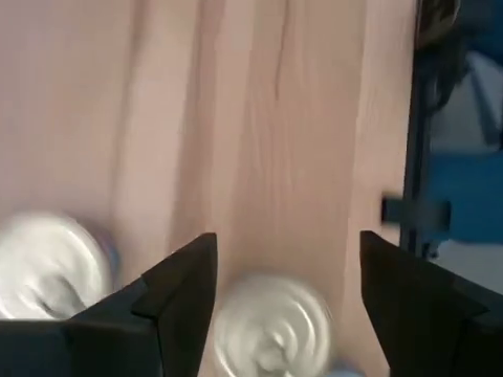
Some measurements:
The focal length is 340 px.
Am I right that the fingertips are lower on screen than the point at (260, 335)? No
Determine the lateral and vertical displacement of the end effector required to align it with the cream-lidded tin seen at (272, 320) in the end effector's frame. 0.4 centimetres to the right, 9.7 centimetres down
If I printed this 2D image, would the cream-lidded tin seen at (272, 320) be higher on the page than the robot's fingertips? No
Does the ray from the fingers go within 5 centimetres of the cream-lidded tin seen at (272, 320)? No
